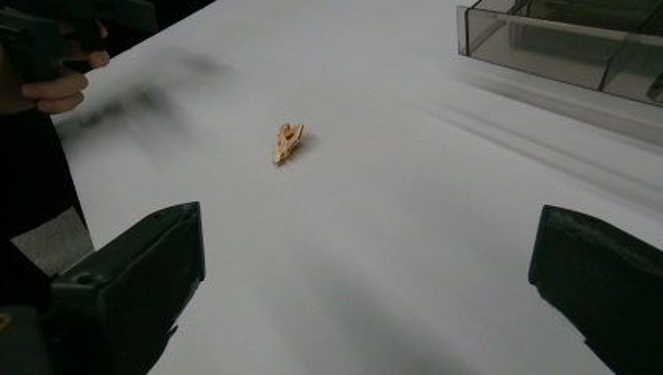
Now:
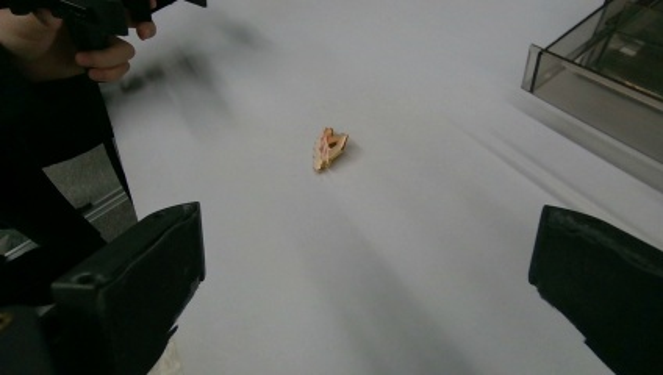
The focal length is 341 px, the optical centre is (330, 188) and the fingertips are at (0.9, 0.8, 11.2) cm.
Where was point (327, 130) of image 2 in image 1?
[283, 126]
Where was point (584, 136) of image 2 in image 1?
[527, 95]
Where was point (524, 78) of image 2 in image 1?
[459, 45]
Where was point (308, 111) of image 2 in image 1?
[264, 115]
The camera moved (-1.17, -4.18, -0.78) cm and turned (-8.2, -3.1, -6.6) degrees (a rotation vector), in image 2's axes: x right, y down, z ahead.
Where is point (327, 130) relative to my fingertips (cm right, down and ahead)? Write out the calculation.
In image 1: (283, 126)
Lens distortion: small
With the camera's turn undone = (283, 126) rotated by (8.2, 3.1, 6.6) degrees = (311, 70)
Parallax in y = 70 - 130 = -60 px
Pixels from centre = 70 - 188 = -118 px
Depth = (focal length * move down - pixels from centre * move ahead) / parallax = (341 * (-4.18) - (-118) * (-0.78)) / (-60) = (-1425.38 - 92.04) / (-60) = -1517.42 / (-60) = 25.3 cm
Right of the camera = (x - centre x) * depth / focal length = (327 - 330) * 25.3 / 341 = -0.2 cm
Down from the camera = (y - centre y) * depth / focal length = (130 - 188) * 25.3 / 341 = -4.3 cm
Offset = (right, down, depth) - fingertips = (-0.2, -4.3, 25.3) - (0.9, 0.8, 11.2) = (-1.1, -5.1, 14.1) cm
Between the fingers? no
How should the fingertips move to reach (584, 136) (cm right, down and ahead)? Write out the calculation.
In image 1: (527, 95)
Lens distortion: small
With the camera's turn undone = (527, 95) rotated by (8.2, 3.1, 6.6) degrees = (576, 63)
Parallax in y = 63 - 136 = -73 px
Pixels from centre = 63 - 188 = -125 px
Depth = (focal length * move down - pixels from centre * move ahead) / parallax = (341 * (-4.18) - (-125) * (-0.78)) / (-73) = (-1425.38 - 97.5) / (-73) = -1522.88 / (-73) = 20.9 cm
Right of the camera ~ 15.7 cm
Down from the camera ~ -3.2 cm
Offset = (right, down, depth) - fingertips = (15.7, -3.2, 20.9) - (0.9, 0.8, 11.2) = (14.8, -4.0, 9.7) cm
Between the fingers? no
